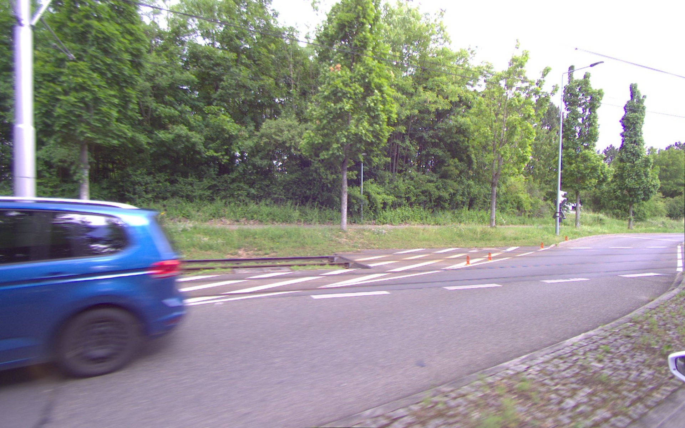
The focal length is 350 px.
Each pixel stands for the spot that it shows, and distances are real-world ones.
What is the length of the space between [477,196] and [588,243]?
32.1ft

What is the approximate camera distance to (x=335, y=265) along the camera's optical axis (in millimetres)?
9808

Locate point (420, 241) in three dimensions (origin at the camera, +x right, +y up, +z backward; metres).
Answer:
(3.49, -1.13, -16.17)

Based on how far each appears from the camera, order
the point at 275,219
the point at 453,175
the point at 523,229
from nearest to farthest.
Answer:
the point at 275,219 < the point at 523,229 < the point at 453,175

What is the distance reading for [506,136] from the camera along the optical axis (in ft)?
62.4

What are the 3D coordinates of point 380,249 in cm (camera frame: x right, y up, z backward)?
(139, -125, -1378)

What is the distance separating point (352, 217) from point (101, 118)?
13021 mm

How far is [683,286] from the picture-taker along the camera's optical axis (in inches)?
276

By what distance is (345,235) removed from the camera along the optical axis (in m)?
15.7

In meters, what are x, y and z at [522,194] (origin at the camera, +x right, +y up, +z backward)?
(15.60, 1.84, -30.94)

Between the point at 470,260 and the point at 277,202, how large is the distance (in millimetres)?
11926

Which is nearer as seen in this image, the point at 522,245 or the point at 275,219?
the point at 522,245

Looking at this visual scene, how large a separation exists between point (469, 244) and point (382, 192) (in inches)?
276

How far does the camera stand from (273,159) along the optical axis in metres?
19.2

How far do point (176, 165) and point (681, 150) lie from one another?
97.3 m

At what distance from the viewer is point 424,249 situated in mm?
14009

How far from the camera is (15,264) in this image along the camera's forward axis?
9.99 feet

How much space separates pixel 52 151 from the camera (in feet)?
46.6

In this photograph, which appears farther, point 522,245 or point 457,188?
point 457,188

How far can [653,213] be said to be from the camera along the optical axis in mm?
44883

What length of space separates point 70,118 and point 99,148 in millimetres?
11594

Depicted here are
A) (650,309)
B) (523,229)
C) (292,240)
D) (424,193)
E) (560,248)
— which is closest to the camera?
(650,309)

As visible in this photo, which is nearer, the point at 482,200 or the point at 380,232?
the point at 380,232
